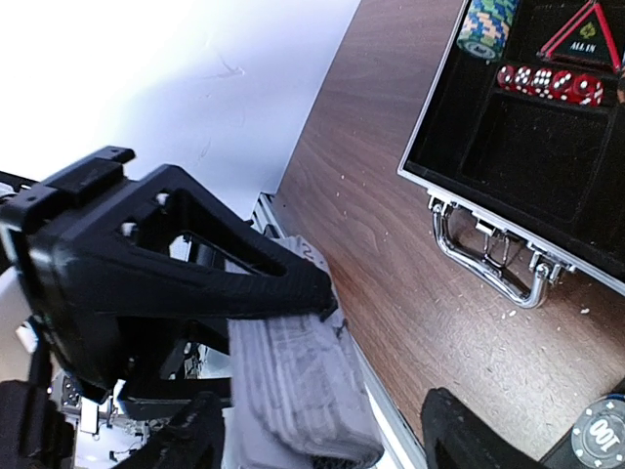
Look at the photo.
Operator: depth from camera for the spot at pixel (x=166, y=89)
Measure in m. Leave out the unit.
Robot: 0.518
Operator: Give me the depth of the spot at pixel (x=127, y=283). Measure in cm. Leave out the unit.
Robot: 7.6
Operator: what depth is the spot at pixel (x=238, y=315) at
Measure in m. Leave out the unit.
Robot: 0.090
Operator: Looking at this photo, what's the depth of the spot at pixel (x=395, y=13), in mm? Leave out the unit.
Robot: 377
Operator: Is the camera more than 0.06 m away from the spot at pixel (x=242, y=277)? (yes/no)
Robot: yes
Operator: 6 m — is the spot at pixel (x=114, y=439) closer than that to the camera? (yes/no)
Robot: yes
